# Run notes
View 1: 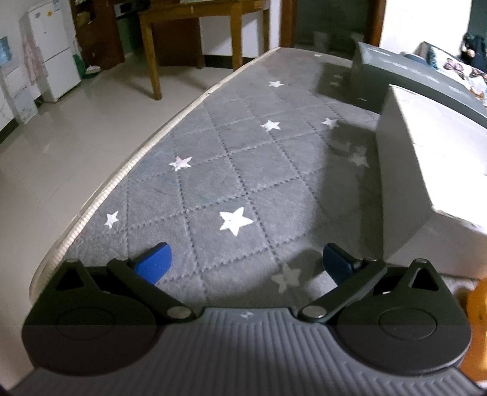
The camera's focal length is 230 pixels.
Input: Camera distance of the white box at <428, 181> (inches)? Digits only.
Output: 4.1
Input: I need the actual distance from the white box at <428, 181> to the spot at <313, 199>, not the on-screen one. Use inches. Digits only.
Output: 3.9
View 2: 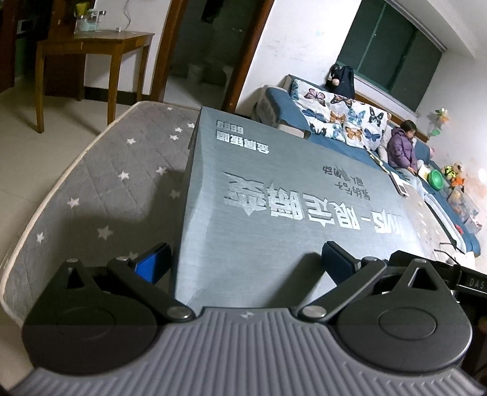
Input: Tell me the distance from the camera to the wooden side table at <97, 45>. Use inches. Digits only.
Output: 37.0
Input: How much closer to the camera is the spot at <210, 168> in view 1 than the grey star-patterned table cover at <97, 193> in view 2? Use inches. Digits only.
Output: 4.0
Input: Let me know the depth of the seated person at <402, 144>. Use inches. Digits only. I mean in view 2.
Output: 73.4
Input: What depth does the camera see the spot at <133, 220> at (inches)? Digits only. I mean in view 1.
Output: 6.9
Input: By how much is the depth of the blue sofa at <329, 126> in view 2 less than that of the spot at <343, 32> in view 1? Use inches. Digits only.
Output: 17.4
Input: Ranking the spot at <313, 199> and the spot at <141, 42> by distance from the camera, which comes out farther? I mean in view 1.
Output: spot at <141, 42>
